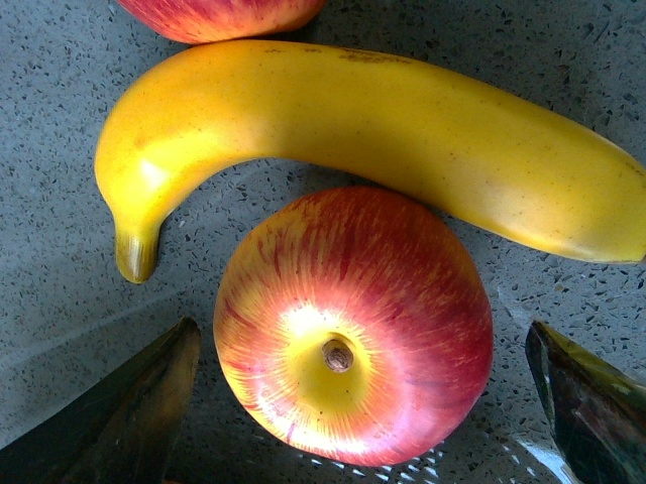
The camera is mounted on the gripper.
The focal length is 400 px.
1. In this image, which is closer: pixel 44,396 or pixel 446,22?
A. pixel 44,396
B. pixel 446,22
B.
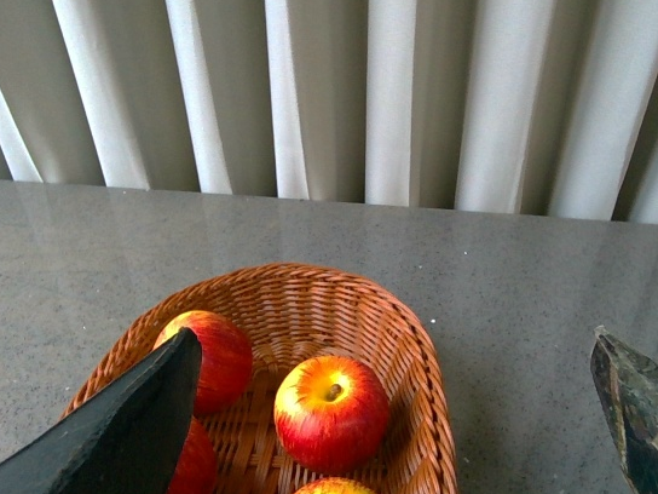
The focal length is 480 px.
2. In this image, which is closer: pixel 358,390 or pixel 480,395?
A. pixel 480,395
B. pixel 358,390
B.
